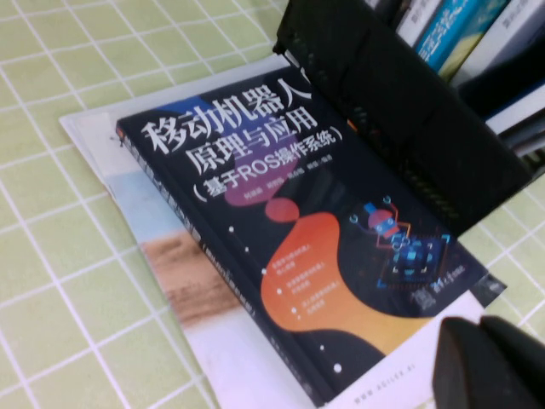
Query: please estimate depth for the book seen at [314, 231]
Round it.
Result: approx. 36 centimeters
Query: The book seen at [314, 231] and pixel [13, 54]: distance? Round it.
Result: approx. 28 centimeters
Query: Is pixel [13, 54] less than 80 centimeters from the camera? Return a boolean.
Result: true
